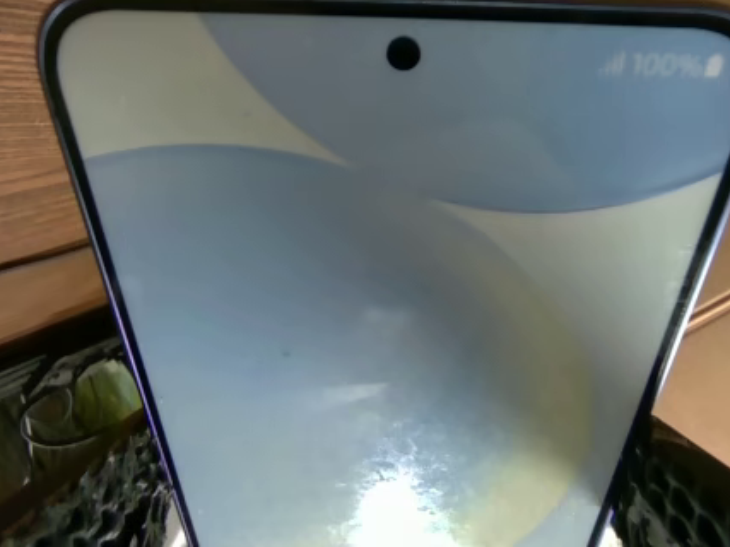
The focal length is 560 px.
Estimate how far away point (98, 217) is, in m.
0.068
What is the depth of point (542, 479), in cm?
8.7
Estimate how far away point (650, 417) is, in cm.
8.1
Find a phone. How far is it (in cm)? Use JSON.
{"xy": [406, 176], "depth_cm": 6.5}
